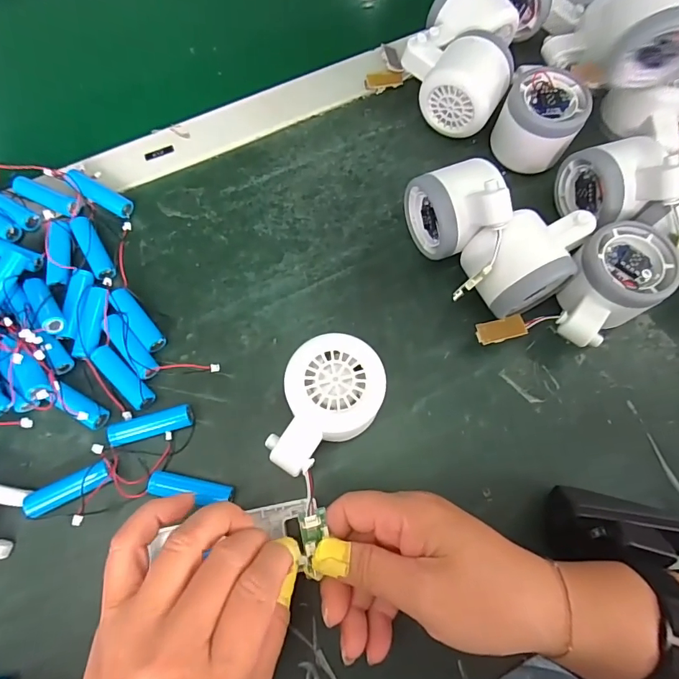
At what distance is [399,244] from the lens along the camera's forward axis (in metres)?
0.34

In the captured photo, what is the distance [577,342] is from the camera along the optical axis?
0.951ft

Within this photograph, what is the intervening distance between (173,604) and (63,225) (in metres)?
0.27

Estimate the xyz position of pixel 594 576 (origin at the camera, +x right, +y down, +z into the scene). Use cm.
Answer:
(12.4, 11.5, 21.4)

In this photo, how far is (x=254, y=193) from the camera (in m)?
0.35

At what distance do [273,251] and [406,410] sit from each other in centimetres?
15.4

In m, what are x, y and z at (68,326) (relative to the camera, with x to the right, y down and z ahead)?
(-0.183, -0.009, 0.297)

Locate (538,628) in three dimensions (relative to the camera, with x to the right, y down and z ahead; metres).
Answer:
(0.089, 0.129, 0.197)

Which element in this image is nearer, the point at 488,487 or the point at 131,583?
the point at 131,583

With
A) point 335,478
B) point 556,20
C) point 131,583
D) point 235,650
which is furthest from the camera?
point 556,20

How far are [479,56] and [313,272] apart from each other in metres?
0.20

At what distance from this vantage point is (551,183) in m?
0.35

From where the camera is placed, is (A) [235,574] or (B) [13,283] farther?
(B) [13,283]

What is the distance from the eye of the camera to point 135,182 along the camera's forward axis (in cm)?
34.6

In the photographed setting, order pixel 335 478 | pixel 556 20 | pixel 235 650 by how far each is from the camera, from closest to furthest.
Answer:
pixel 235 650 → pixel 335 478 → pixel 556 20

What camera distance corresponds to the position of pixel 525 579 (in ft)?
0.67

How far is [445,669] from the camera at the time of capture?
0.25 m

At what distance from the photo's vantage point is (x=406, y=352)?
312 mm

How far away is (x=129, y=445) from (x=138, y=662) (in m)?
0.14

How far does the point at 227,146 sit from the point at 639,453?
0.38 meters

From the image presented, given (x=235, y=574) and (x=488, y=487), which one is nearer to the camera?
(x=235, y=574)

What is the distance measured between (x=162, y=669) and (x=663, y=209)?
0.38m

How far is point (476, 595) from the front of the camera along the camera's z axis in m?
0.20
